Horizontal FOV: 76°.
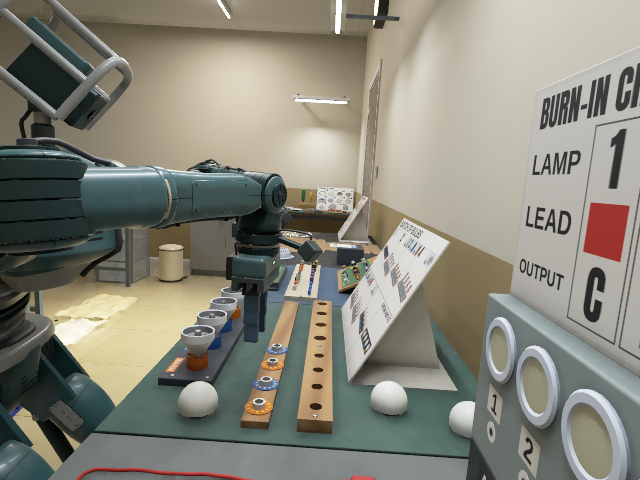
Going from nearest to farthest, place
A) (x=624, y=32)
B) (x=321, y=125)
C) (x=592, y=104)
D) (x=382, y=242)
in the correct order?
1. (x=592, y=104)
2. (x=624, y=32)
3. (x=382, y=242)
4. (x=321, y=125)

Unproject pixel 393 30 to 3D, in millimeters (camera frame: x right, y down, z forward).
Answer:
(436, -1243, 2450)

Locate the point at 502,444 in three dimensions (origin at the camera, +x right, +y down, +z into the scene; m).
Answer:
(0.164, 0.184, 0.371)

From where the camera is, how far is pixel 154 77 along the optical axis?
4794 millimetres

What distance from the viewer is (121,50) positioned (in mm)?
4760

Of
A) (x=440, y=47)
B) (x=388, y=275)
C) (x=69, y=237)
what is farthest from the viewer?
(x=440, y=47)

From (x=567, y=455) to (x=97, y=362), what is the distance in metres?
2.760

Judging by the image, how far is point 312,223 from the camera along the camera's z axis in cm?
499.5

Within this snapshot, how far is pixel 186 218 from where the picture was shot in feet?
1.516

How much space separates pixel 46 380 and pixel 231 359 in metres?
0.459

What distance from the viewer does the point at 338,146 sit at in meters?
4.856

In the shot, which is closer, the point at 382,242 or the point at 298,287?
the point at 298,287

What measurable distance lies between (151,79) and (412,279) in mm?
4974

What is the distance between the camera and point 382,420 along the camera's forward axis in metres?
0.624

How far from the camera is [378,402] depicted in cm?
63.7

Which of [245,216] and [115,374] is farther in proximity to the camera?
[115,374]

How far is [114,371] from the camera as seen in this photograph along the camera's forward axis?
94.51 inches

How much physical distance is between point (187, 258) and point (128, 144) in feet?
4.988

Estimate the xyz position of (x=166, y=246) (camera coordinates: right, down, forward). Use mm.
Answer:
(-1613, 68, 4338)

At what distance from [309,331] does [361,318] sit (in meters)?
0.120

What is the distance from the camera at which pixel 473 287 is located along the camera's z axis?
0.881 m

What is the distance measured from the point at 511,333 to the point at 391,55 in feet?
7.982

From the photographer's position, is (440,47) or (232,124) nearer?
(440,47)
